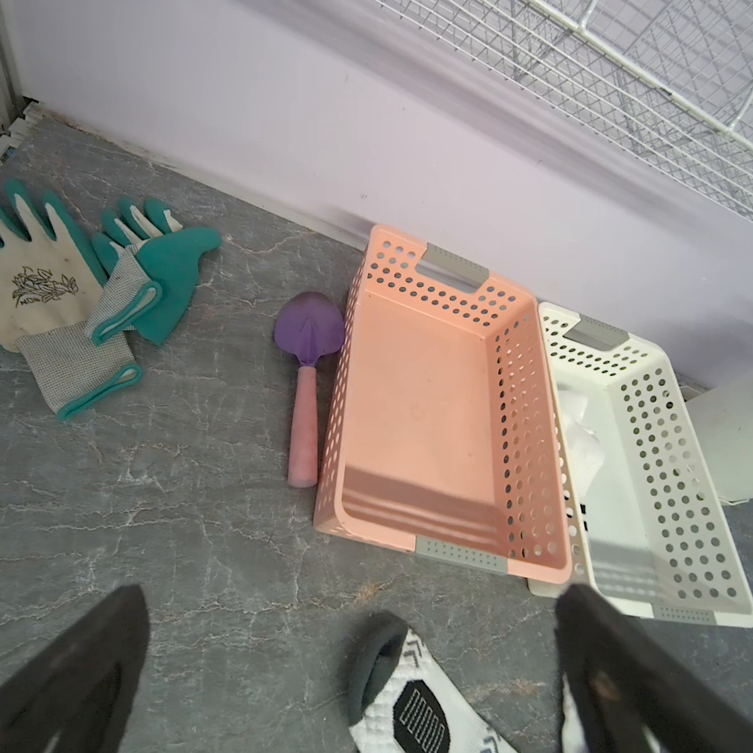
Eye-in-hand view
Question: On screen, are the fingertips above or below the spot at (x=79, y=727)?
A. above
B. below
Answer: A

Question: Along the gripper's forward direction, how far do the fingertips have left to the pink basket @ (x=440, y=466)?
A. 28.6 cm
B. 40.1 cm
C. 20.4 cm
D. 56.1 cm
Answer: A

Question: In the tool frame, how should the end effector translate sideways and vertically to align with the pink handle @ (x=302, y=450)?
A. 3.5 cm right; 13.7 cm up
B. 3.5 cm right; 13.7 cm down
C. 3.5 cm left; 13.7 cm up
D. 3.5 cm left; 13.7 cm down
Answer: D

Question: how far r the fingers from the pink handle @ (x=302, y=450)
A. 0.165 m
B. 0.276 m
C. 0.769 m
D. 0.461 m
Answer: B

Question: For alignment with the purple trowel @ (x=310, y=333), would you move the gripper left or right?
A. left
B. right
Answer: A

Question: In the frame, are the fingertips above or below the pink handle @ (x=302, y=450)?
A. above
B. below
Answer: B

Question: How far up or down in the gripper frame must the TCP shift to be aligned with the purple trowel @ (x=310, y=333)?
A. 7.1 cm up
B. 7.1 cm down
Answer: B

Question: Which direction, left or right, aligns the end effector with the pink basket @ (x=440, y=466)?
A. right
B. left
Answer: A

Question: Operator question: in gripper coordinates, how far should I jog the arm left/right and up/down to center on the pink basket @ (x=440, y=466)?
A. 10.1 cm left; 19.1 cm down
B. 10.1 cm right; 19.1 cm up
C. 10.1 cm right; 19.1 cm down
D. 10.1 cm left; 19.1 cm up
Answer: C

